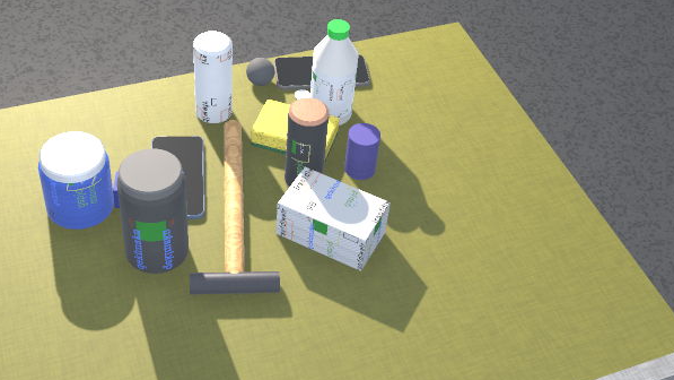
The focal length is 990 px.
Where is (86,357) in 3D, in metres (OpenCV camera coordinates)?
(-0.291, 0.194, 1.162)

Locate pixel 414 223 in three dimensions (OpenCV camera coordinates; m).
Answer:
(0.105, 0.045, 1.340)

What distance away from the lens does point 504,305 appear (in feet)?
4.126

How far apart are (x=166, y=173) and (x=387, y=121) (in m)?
0.423

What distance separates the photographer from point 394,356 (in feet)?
3.917

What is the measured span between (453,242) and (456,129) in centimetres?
22.0

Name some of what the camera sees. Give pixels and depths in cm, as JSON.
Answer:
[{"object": "can", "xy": [306, 137], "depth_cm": 128.0}, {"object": "jar", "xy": [154, 210], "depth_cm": 115.8}, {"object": "cylinder", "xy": [361, 150], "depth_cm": 134.4}]

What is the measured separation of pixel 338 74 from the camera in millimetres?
1382

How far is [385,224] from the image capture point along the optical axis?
1.306 m

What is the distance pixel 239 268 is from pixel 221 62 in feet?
0.982

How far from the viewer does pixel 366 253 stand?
1.266 meters

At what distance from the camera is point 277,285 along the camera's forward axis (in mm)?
1227

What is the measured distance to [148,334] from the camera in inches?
46.84

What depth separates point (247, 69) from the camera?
148.2 centimetres

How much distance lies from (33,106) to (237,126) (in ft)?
0.985
